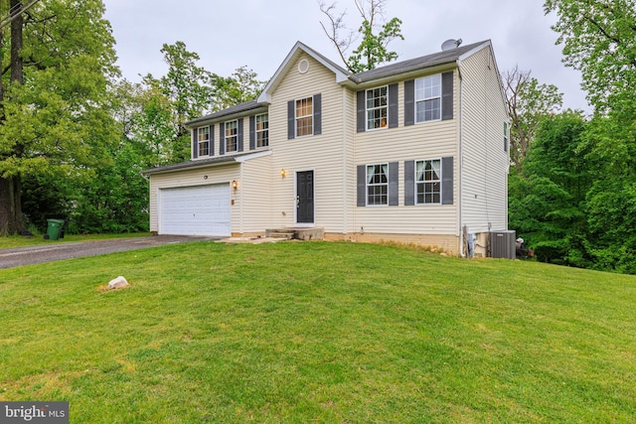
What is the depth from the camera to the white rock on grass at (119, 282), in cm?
544.3
